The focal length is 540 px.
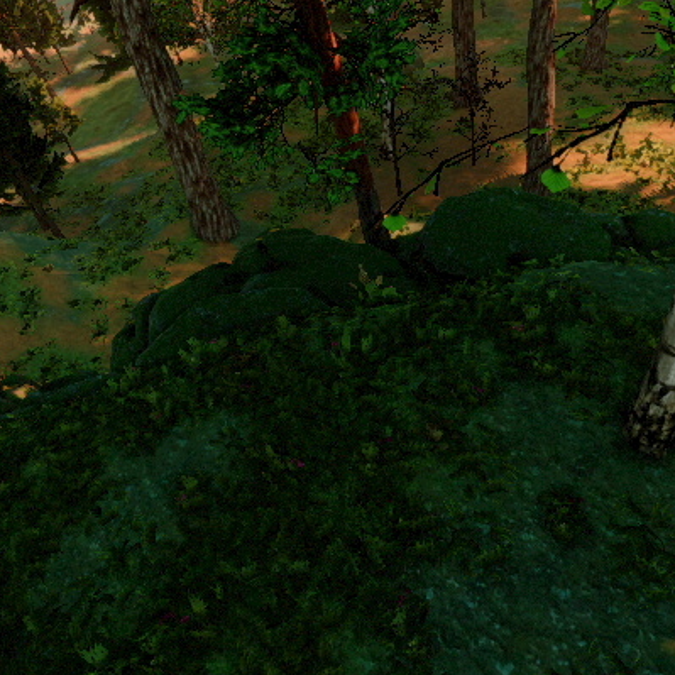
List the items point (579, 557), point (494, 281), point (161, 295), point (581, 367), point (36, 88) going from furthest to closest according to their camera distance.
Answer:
point (36, 88) > point (161, 295) > point (494, 281) > point (581, 367) > point (579, 557)

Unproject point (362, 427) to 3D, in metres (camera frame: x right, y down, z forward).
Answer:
(0.31, 1.15, 7.18)

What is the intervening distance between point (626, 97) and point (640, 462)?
25.8 m

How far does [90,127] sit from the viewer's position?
46.3 m

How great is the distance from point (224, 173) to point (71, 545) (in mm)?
24509

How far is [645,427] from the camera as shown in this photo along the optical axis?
6.17 meters

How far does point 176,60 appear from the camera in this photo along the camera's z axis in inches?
1957

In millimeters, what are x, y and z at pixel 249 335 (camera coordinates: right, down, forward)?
(-1472, -53, 8881)

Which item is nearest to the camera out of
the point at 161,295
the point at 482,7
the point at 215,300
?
the point at 215,300

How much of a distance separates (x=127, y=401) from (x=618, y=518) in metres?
6.65

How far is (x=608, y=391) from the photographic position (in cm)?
701

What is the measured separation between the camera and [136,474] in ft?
24.2

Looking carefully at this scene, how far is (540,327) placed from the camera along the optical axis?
7.66 meters

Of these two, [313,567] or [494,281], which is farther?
[494,281]

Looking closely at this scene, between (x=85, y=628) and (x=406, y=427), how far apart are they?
437cm

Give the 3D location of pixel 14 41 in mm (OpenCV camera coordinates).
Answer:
(-28616, -26229, 44897)

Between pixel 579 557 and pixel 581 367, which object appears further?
pixel 581 367

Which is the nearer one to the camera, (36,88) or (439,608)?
(439,608)

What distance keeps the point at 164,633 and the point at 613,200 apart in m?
21.8

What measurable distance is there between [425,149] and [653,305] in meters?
21.5

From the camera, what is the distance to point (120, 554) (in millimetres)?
6605

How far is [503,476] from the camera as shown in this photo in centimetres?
641

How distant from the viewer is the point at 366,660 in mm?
5496
